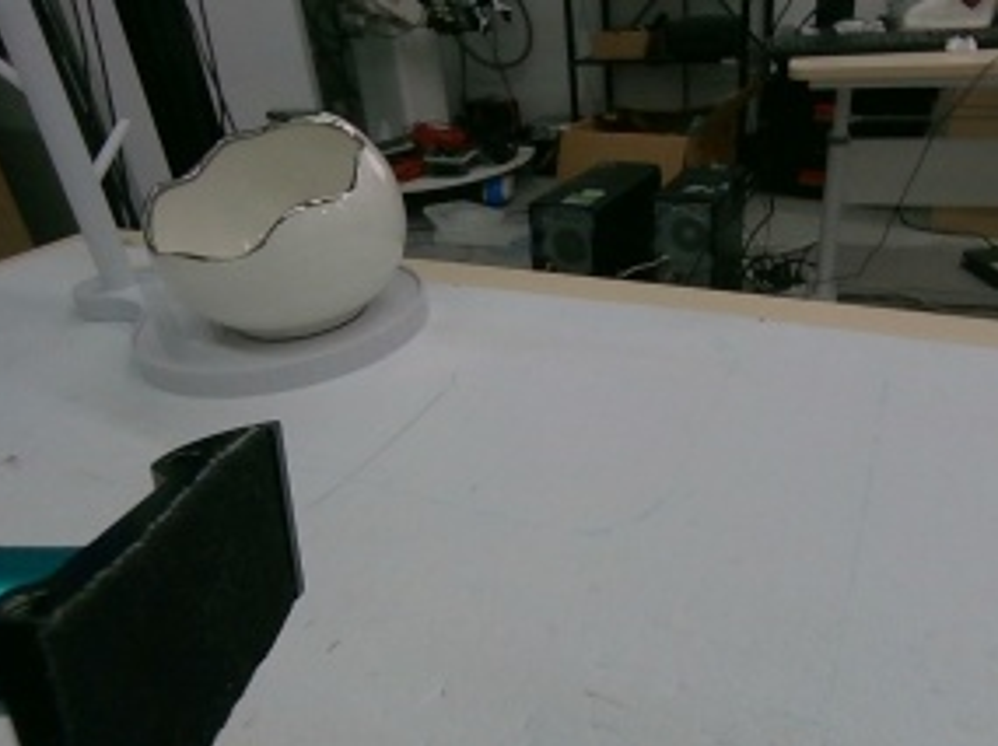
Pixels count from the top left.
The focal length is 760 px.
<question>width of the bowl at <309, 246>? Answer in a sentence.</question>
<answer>The true width of the bowl at <309, 246> is 4.8 inches.</answer>
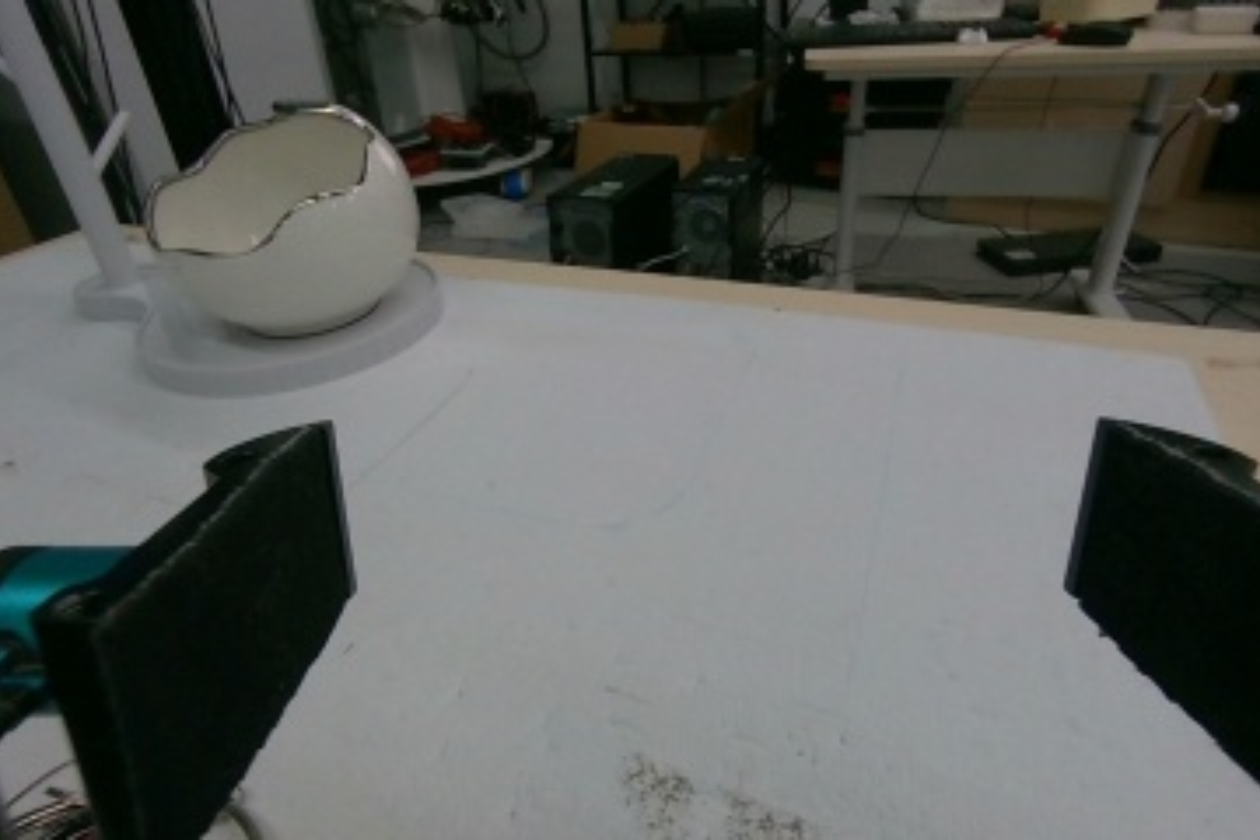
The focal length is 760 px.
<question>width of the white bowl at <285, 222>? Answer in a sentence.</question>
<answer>The true width of the white bowl at <285, 222> is 4.8 inches.</answer>
